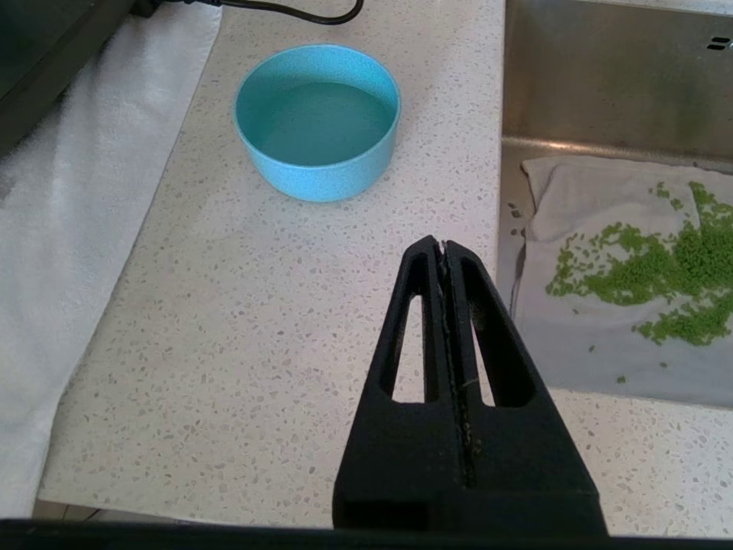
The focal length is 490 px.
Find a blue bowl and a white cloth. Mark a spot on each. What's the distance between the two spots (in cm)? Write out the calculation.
Blue bowl: at (316, 111), depth ≈ 38.1 cm
White cloth: at (17, 241), depth ≈ 33.2 cm
Offset in the image plane ≈ 22.2 cm
Depth offset = 38.1 - 33.2 = 4.9 cm
Straight-line distance = sqrt(offset in the image plane^2 + depth offset^2) = sqrt(22.2^2 + 4.9^2) = 22.7 cm
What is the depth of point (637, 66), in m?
0.569
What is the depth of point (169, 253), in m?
0.348
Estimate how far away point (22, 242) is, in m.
0.332
